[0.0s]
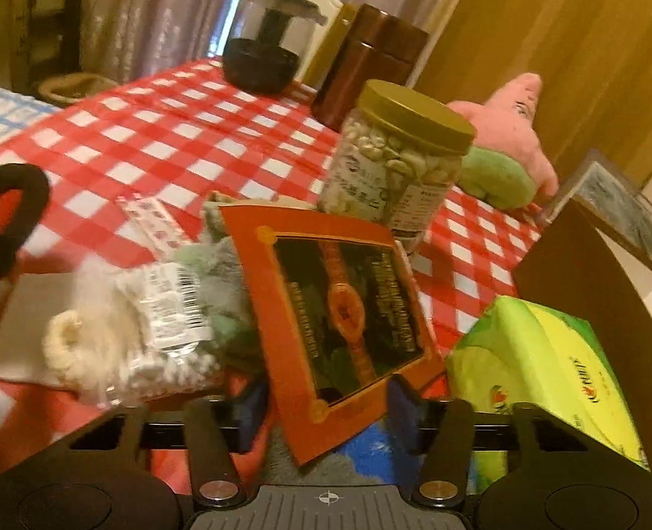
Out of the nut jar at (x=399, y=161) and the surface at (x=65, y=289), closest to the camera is the surface at (x=65, y=289).
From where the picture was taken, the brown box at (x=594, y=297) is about 0.26 meters away.
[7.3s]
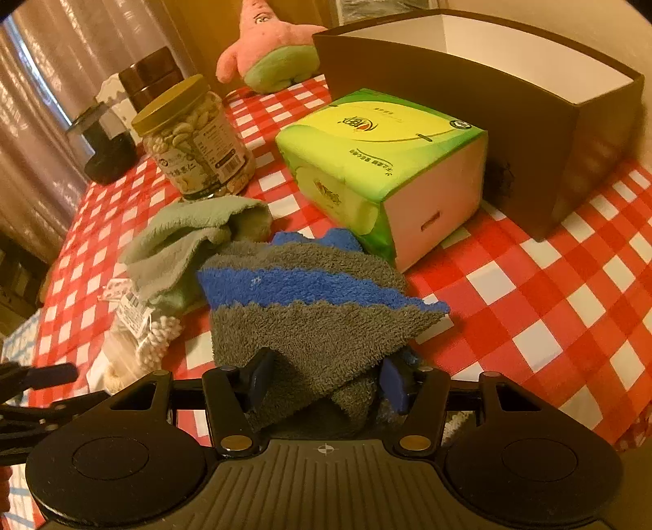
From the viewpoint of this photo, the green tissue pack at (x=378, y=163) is 0.16 meters away.
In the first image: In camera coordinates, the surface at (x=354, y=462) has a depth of 0.14 meters.
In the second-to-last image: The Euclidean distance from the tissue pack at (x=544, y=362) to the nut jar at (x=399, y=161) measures 0.16 meters.
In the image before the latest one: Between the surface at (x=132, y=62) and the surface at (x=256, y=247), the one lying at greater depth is the surface at (x=132, y=62).
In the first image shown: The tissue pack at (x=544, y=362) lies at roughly 0.17 meters from the camera.
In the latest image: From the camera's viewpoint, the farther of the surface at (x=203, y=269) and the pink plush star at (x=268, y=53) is the pink plush star at (x=268, y=53).
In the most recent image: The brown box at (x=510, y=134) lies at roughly 0.16 meters from the camera.
